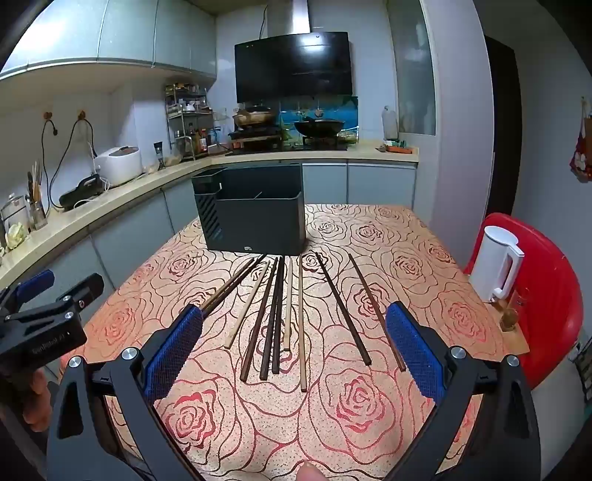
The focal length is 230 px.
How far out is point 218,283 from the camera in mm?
368

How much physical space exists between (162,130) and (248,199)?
1.362 m

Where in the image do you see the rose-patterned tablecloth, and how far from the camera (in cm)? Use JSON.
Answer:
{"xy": [370, 407], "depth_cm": 17.0}

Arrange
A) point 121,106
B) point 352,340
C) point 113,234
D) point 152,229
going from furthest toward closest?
point 121,106
point 152,229
point 113,234
point 352,340

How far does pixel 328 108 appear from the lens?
1.467 m

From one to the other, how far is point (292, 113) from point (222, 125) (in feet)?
1.871

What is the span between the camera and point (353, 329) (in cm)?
26.3

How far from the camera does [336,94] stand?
1.314m

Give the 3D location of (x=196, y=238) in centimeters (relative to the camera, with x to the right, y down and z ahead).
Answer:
(-24.4, -0.9, 53.1)

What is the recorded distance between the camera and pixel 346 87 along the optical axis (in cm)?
127.5

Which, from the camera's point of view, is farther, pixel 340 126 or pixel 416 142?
pixel 340 126

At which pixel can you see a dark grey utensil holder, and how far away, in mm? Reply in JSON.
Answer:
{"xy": [255, 222], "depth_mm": 416}

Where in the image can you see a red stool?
(548,296)

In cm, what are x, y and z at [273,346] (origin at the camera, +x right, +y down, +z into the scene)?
(-2.4, 12.2, 24.8)

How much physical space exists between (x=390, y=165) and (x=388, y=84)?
2.623 ft

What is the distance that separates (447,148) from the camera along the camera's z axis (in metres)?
0.742

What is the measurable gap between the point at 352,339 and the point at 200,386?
0.186 metres

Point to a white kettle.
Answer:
(496, 259)

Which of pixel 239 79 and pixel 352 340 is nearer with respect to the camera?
pixel 352 340

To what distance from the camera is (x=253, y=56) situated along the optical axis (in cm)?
123.9

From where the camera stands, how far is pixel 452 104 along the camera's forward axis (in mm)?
643
